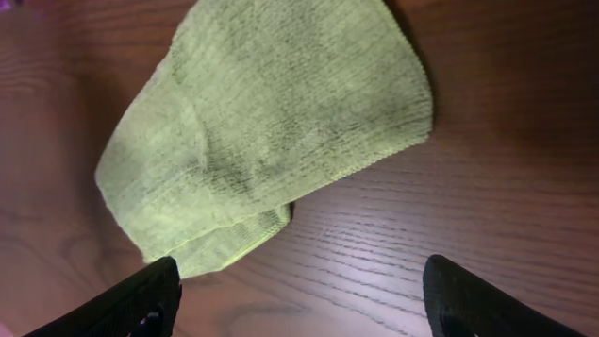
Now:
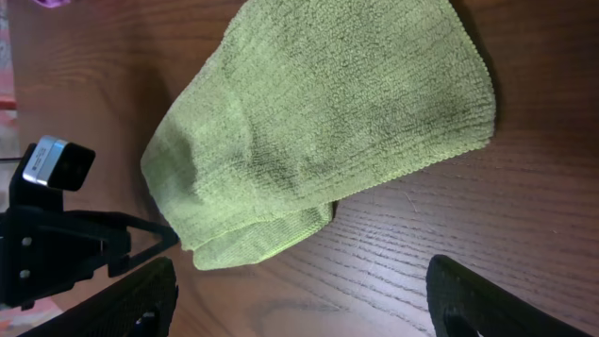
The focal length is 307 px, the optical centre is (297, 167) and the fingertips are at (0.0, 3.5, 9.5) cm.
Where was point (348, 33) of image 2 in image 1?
[292, 36]
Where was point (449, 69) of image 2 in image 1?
[388, 68]
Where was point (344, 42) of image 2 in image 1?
[289, 44]
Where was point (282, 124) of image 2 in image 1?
[235, 128]
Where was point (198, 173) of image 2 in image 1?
[155, 182]
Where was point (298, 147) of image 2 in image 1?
[252, 151]
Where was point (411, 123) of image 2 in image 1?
[356, 122]
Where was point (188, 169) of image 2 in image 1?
[144, 179]
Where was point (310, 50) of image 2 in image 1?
[257, 53]
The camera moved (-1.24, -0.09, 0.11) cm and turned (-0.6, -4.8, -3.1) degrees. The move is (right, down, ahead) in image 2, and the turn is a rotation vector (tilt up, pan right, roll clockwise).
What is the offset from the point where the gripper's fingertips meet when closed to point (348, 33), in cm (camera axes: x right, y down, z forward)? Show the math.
Match in image 1: (292, 36)
Lens distortion: small
Without the rotation = (292, 36) rotated by (0.6, 4.8, 3.1) degrees = (325, 32)
Parallax in x = 325 - 348 = -23 px
Pixels from centre = 325 - 297 = 28 px
Depth = (focal length × move right - pixels from centre × move ahead) / parallax = (307 × (-1.24) - 28 × 0.11) / (-23) = (-380.68 - 3.08) / (-23) = -383.76 / (-23) = 16.7 cm
Right of the camera = (x - centre x) × depth / focal length = (348 - 297) × 16.7 / 307 = 2.8 cm
Down from the camera = (y - centre y) × depth / focal length = (33 - 167) × 16.7 / 307 = -7.3 cm
From the fingertips = (right, down, depth) - fingertips = (2.8, -7.3, 16.7) - (0.0, 3.5, 9.5) = (2.8, -10.8, 7.2) cm
Between the fingers? no
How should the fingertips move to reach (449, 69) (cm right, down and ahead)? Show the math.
Match in image 1: (388, 68)
Lens distortion: small
Without the rotation = (388, 68) rotated by (0.6, 4.8, 3.1) degrees = (423, 67)
Parallax in x = 423 - 449 = -26 px
Pixels from centre = 423 - 297 = 126 px
Depth = (focal length × move right - pixels from centre × move ahead) / parallax = (307 × (-1.24) - 126 × 0.11) / (-26) = (-380.68 - 13.86) / (-26) = -394.54 / (-26) = 15.2 cm
Right of the camera = (x - centre x) × depth / focal length = (449 - 297) × 15.2 / 307 = 7.5 cm
Down from the camera = (y - centre y) × depth / focal length = (69 - 167) × 15.2 / 307 = -4.9 cm
From the fingertips = (right, down, depth) - fingertips = (7.5, -4.9, 15.2) - (0.0, 3.5, 9.5) = (7.5, -8.4, 5.7) cm
Between the fingers? no
